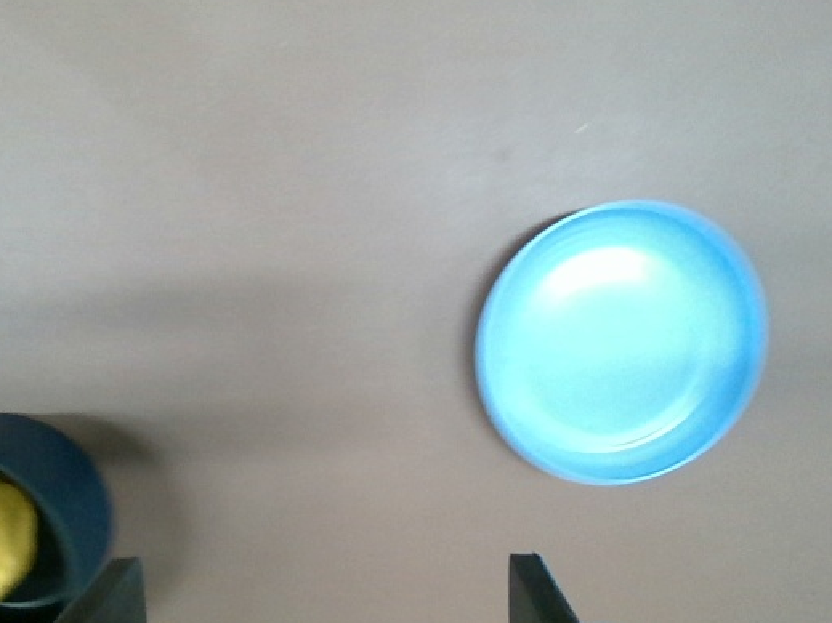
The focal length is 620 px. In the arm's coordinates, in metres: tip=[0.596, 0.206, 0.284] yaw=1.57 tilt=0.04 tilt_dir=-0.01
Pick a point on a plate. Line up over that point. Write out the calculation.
Plate: at (622, 337)
Spot straight below the gripper: (348, 362)
Error right in the image ≈ 0.195 m
Error up in the image ≈ 0.017 m
Image right, in the arm's axes = (cos(yaw), sin(yaw)) = (cos(1.57), sin(1.57)) = (0.001, 1.000)
Image up, in the arm's axes = (-sin(yaw), cos(yaw)) = (-1.000, 0.001)
Move = error right * image right + error up * image up = 0.195 * (0.001, 1.000) + 0.017 * (-1.000, 0.001) = (-0.017, 0.195) m
Target = tip + move = (0.596, 0.206) + (-0.017, 0.195) = (0.579, 0.401) m
Distance to move = sqrt((-0.017)^2 + 0.195^2) = 0.196 m
Lined up to begin with (within 0.02 m)? 0.196 >= 0.02, so no
